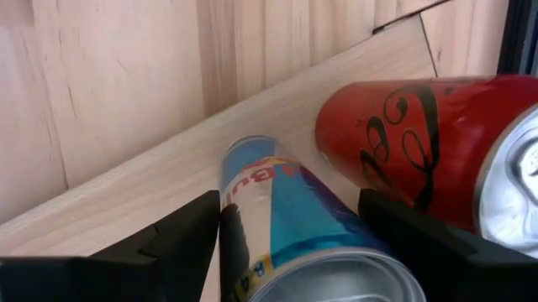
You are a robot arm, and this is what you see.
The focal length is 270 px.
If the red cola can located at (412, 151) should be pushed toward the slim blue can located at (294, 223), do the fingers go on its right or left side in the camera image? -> Right
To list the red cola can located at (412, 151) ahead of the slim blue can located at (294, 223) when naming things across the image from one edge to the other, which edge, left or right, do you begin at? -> Right
